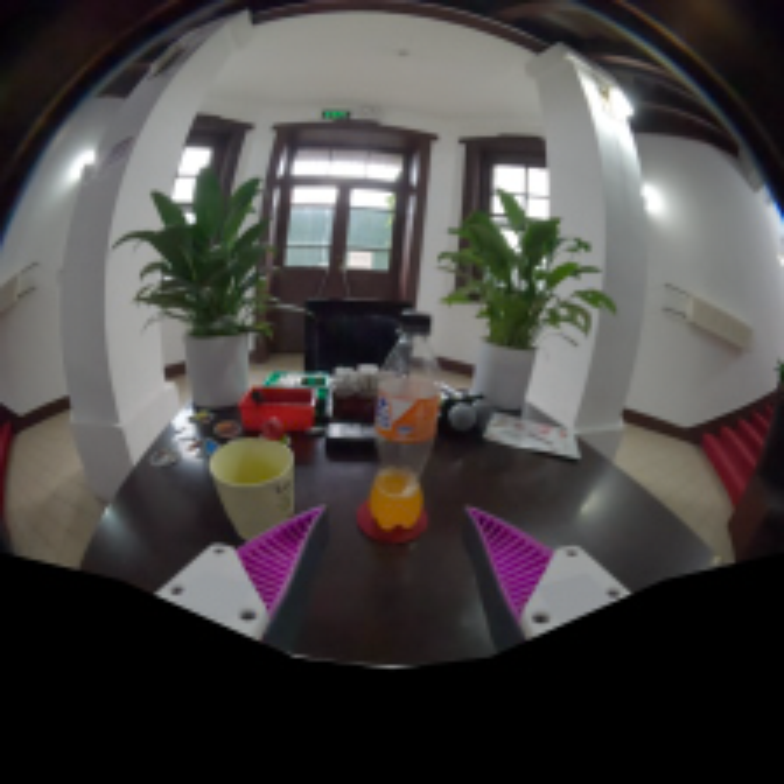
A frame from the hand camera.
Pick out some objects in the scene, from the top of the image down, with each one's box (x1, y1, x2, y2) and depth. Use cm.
1. green potted plant: [116, 168, 290, 410]; 45.8 cm
2. green potted plant: [438, 189, 616, 410]; 70.0 cm
3. black chair: [304, 298, 413, 374]; 111.7 cm
4. green plastic box: [262, 371, 329, 420]; 67.2 cm
5. red plastic box: [238, 385, 315, 430]; 52.8 cm
6. white paper sheet: [483, 413, 581, 458]; 59.2 cm
7. black box: [326, 424, 378, 458]; 50.7 cm
8. yellow cup: [210, 438, 294, 539]; 33.0 cm
9. red round coaster: [357, 500, 427, 542]; 34.0 cm

